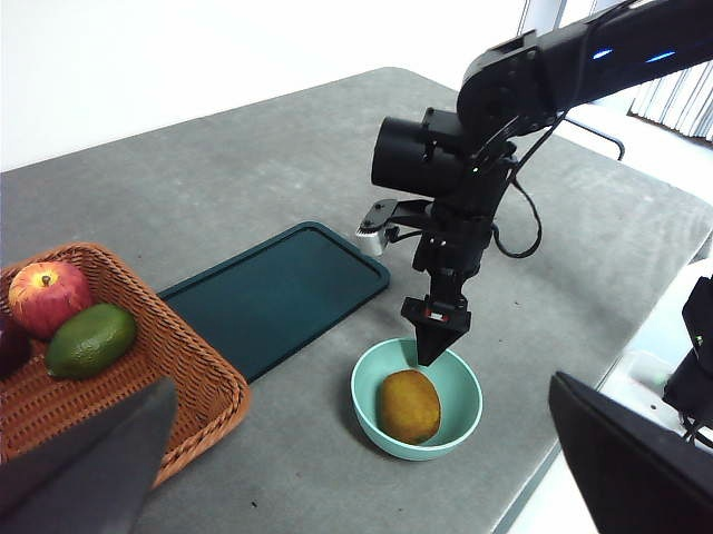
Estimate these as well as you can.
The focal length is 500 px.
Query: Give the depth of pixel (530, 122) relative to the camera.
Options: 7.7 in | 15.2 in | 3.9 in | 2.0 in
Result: 15.2 in
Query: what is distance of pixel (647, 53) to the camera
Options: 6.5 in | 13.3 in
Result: 13.3 in
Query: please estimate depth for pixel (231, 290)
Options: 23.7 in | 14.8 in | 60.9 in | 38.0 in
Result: 23.7 in
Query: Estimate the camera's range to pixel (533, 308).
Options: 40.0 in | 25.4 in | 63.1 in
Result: 25.4 in
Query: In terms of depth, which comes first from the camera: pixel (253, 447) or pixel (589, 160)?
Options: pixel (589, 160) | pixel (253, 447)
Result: pixel (253, 447)
